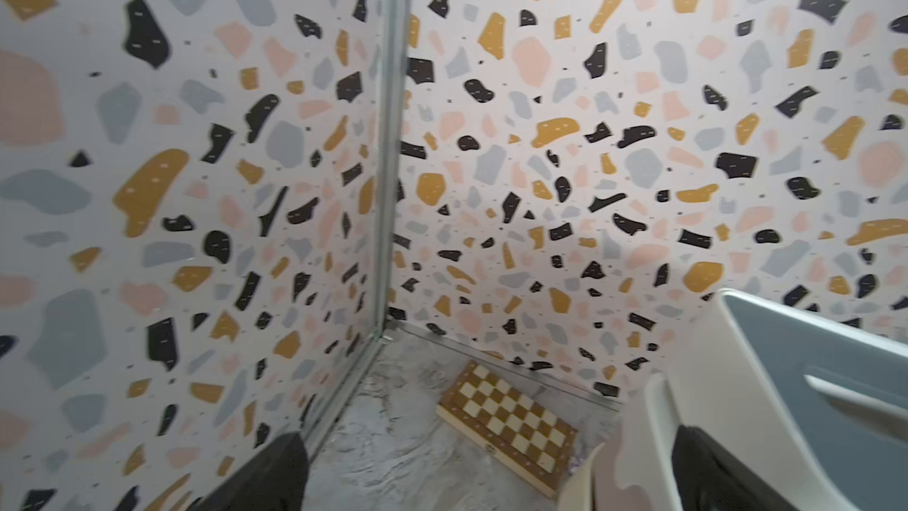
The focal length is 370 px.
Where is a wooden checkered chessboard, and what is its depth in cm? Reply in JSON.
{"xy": [519, 431], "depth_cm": 66.2}
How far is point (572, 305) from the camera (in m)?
0.731
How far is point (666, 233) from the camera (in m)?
0.617
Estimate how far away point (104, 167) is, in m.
0.273
